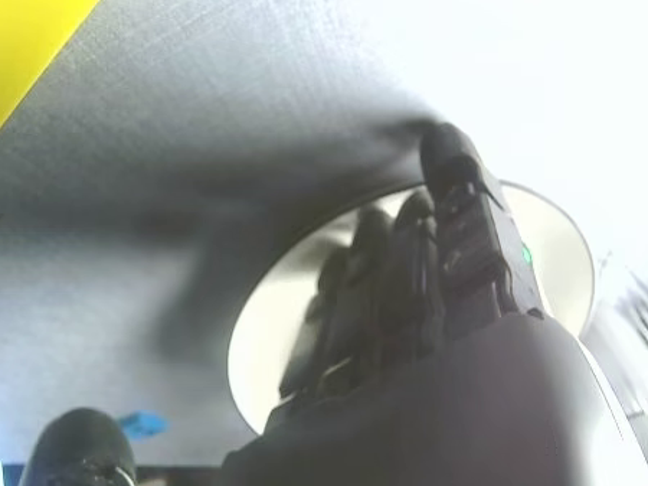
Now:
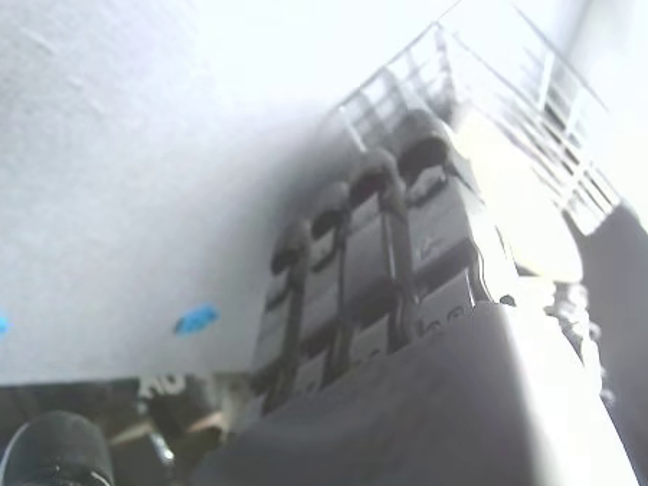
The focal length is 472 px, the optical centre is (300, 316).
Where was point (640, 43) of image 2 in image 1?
out of view
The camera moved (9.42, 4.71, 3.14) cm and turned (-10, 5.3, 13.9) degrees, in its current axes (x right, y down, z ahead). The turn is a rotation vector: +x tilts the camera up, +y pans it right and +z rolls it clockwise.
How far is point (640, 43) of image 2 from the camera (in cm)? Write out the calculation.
In image 1: out of view, so can't triangulate
Depth ~ 38.6 cm
